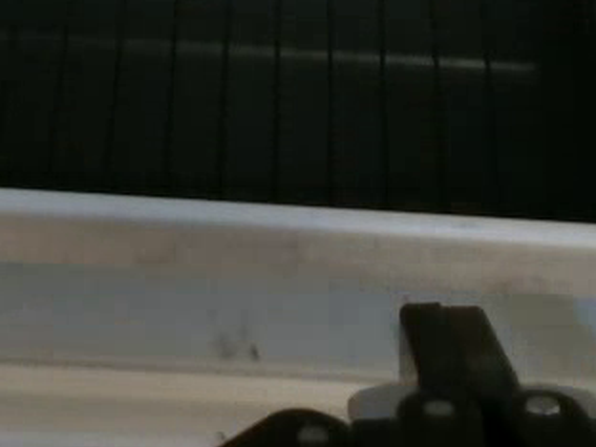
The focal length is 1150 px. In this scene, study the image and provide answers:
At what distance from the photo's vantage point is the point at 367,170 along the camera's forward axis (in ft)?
1.644

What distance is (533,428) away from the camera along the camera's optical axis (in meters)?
0.133

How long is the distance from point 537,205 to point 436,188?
0.043m

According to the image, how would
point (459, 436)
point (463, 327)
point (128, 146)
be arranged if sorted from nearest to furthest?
point (459, 436), point (463, 327), point (128, 146)

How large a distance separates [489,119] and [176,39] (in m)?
0.145

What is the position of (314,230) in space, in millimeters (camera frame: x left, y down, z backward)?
(-3, 1, -225)

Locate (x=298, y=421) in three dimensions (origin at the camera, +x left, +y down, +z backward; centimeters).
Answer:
(0.0, 2.3, -13.5)

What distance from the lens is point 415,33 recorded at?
53.0 centimetres

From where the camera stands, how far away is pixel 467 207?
1.625 ft

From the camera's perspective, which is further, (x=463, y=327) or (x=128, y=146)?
(x=128, y=146)

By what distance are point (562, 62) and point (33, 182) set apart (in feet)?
0.793

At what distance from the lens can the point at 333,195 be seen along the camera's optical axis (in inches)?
19.46

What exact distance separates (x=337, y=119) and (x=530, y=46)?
0.098m

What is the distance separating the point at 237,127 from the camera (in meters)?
0.506

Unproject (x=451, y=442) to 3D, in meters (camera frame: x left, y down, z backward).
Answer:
(-0.017, 0.024, -0.129)

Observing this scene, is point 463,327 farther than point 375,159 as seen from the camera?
No

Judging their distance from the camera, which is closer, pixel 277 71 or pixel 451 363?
pixel 451 363

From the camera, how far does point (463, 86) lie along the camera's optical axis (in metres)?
0.523

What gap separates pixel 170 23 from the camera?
1.707 feet

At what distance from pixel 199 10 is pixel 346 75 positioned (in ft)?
0.241

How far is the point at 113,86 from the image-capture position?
1.662ft

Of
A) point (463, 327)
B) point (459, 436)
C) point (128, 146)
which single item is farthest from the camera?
point (128, 146)

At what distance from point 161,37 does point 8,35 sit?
69mm
